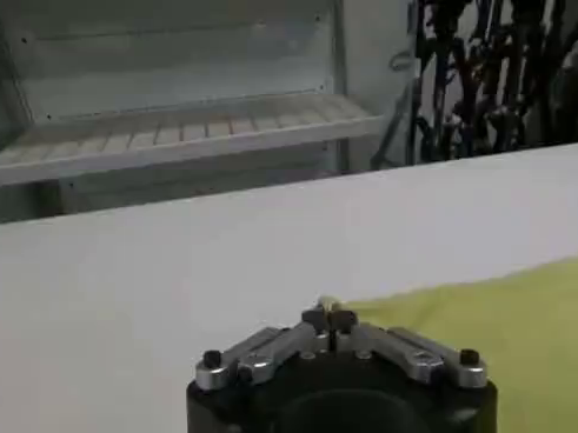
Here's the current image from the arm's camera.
What is the distance between the camera and the shirt near column 563, row 340 in cm?
=> 22.7
What is the distance between the camera and the spot at column 174, row 179 in cm?
=> 121.5
What is the distance between the camera and the spot at column 320, row 19 in cm?
=> 112.8
What is the distance between the camera and the spot at column 124, row 254 in cm?
=> 35.8
What is the distance between the camera and the spot at column 564, row 211 in cm?
=> 36.3
What is the distance between the camera and the spot at column 333, row 108 in cm?
=> 103.7
